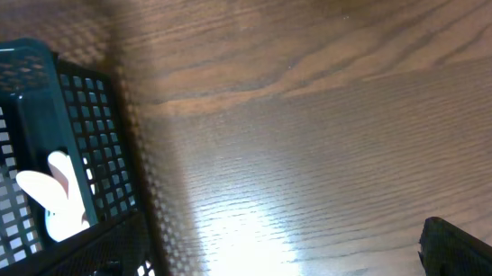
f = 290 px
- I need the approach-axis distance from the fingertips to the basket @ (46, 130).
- approx. 0.19 m
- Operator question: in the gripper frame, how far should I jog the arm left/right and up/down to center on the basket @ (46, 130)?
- left by 0.24 m, down by 0.05 m
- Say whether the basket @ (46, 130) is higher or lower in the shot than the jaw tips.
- higher
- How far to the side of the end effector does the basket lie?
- left by 0.24 m
